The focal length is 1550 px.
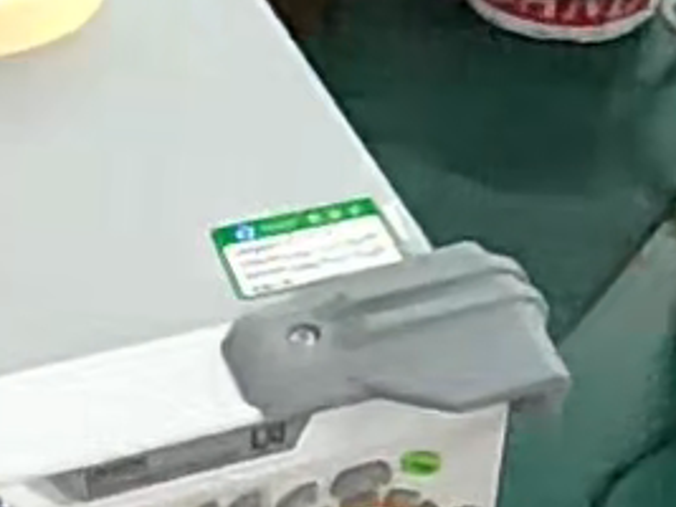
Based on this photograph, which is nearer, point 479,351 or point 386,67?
point 479,351

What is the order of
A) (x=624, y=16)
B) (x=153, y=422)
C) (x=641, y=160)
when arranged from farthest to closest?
(x=624, y=16) → (x=641, y=160) → (x=153, y=422)

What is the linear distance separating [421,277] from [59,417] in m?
0.10

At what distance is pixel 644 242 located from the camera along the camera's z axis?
66.5 centimetres

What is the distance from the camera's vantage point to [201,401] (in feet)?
1.24

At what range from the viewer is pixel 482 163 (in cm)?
67.8

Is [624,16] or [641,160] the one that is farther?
[624,16]

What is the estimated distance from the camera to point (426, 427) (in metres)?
0.40

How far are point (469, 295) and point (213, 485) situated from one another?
79 mm

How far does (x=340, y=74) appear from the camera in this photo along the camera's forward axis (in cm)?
72.0

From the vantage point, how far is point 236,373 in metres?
0.38

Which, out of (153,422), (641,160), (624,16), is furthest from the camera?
(624,16)

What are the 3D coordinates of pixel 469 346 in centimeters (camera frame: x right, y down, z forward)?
(3.2, 2.2, 38.2)

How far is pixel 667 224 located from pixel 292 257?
0.30 metres

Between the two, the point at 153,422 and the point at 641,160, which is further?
the point at 641,160

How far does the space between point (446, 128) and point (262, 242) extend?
290 mm

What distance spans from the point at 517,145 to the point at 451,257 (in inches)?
11.80

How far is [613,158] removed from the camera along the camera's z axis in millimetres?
707

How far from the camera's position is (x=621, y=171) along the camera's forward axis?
0.69m

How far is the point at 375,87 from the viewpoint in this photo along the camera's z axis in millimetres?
722

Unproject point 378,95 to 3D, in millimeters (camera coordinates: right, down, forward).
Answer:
(19, -73, 715)

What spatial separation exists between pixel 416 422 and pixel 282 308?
45mm

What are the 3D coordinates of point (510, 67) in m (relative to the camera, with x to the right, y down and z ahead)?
(0.087, -0.095, 0.790)
